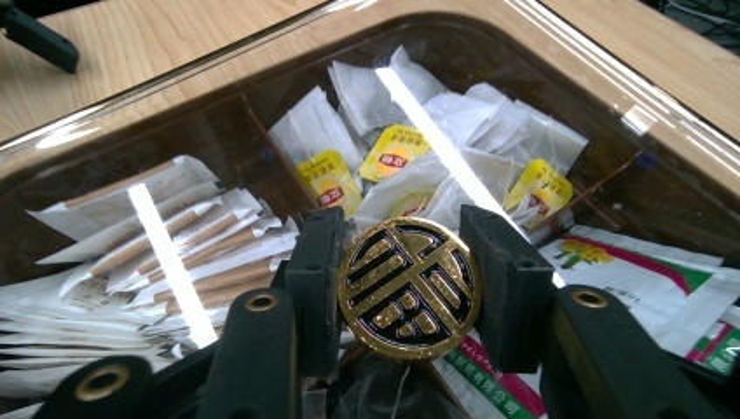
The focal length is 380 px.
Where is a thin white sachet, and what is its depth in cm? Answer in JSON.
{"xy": [81, 215], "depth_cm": 15.3}
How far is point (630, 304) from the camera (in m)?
0.138
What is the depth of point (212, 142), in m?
0.180
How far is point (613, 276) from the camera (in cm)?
14.7
